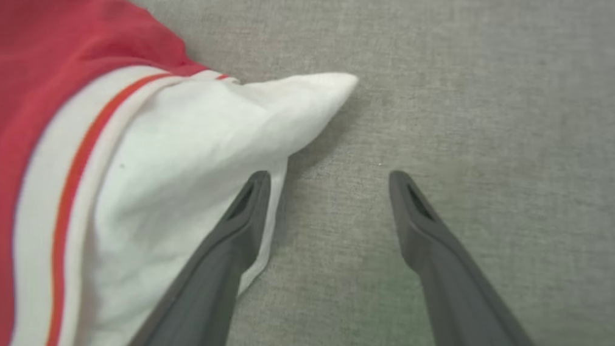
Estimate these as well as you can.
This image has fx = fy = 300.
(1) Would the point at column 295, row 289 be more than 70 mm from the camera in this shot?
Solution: yep
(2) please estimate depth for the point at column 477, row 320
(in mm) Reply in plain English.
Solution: The point at column 477, row 320 appears at a camera distance of 59 mm.
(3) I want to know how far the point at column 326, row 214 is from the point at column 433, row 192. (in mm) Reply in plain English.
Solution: Measured point to point, the point at column 326, row 214 and the point at column 433, row 192 are 49 mm apart.
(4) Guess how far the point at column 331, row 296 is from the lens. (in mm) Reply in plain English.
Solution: The range from the camera to the point at column 331, row 296 is 130 mm.
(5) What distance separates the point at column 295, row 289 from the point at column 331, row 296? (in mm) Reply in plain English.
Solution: The real-world distance between the point at column 295, row 289 and the point at column 331, row 296 is approximately 16 mm.
